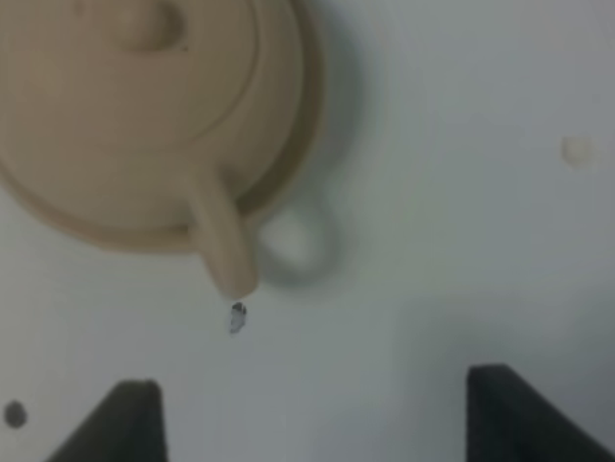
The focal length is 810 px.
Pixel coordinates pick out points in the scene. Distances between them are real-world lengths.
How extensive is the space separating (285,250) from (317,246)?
11mm

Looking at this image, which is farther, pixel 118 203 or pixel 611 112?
pixel 611 112

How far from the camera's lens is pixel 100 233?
236 mm

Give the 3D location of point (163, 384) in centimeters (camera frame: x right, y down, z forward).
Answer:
(-4.5, 4.8, 25.1)

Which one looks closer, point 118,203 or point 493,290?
point 118,203

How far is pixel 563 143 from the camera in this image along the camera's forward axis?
0.279 m

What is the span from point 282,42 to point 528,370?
139 millimetres

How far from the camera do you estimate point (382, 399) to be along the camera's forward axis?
0.864 ft

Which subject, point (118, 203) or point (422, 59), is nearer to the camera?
point (118, 203)

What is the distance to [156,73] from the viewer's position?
18.5 cm

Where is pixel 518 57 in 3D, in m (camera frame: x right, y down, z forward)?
(0.072, -0.059, 0.278)

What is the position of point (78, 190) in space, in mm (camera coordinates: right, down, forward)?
(-57, -10, 200)

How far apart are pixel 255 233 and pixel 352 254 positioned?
3.2 cm

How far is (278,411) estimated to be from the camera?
0.843 feet

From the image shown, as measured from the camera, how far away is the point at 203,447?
0.252 metres

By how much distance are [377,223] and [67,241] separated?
0.099m

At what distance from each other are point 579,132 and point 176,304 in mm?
147

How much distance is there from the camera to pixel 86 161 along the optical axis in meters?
0.190

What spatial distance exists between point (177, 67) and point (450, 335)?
13.3cm

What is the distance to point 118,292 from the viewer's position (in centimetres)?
25.0

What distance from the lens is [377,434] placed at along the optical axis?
0.861 ft
